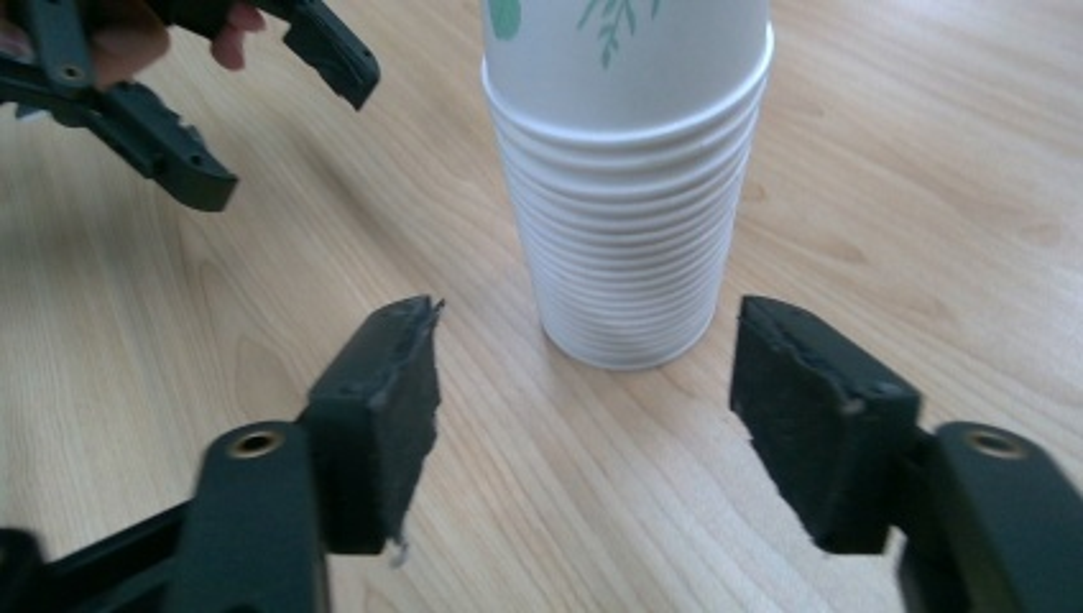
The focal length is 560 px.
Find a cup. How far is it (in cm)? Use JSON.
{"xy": [627, 80], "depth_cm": 11.4}
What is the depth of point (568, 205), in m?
0.14
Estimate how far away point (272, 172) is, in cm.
30.7
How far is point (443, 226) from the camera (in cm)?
26.7
